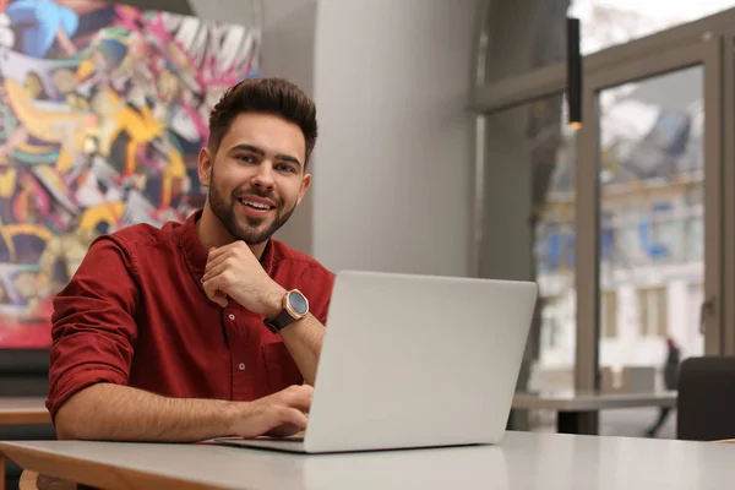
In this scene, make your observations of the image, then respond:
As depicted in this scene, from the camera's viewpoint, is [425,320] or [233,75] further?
[233,75]

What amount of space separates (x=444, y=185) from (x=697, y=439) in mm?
3583

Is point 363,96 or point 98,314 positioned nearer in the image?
point 98,314

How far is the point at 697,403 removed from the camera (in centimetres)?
252

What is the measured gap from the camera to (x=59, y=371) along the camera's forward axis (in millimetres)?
1632

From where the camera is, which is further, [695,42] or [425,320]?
[695,42]

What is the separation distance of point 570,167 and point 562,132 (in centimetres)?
22

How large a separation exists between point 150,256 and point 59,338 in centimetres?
29

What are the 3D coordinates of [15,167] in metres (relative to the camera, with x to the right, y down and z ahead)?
(-1.83, -0.40, 5.03)

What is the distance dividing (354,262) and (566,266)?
1.20m

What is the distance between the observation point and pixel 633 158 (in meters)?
4.98

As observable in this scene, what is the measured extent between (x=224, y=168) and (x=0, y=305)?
338cm

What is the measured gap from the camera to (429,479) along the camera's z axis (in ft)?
3.52

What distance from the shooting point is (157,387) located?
192cm

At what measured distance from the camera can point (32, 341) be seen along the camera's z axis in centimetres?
502

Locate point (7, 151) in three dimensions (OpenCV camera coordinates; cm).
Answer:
(-186, -49, 501)

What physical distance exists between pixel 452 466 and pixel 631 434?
383 centimetres

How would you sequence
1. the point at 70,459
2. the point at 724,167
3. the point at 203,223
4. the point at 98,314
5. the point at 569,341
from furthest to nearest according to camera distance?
the point at 569,341, the point at 724,167, the point at 203,223, the point at 98,314, the point at 70,459

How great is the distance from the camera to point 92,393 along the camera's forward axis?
1.55 meters

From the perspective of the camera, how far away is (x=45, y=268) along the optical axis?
5.11 meters

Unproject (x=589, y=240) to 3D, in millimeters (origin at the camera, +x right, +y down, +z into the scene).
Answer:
(1192, -23, 5188)

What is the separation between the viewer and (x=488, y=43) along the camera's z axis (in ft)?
19.8

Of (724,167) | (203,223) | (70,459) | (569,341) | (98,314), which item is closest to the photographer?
(70,459)
